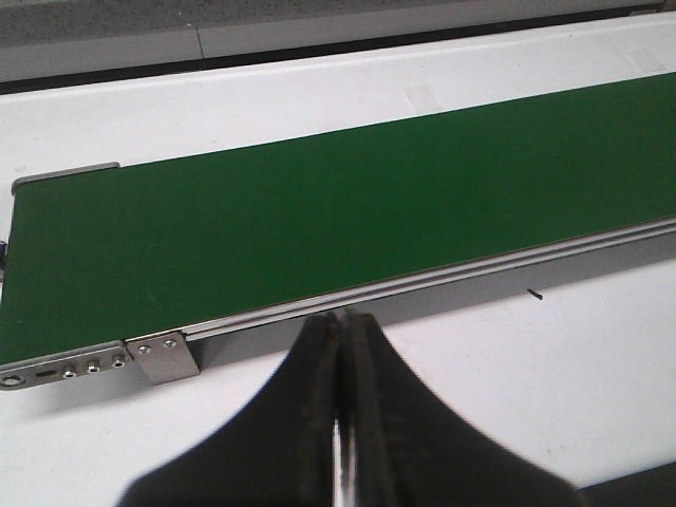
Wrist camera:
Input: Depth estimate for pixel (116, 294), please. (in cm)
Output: around 34.0 cm
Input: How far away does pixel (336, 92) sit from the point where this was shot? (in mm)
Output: around 574 mm
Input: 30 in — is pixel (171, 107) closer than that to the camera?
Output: yes
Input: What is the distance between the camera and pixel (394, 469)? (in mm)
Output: around 63 mm
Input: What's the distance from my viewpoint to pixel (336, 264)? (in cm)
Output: around 35.7 cm
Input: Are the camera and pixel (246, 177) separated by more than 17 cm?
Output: yes
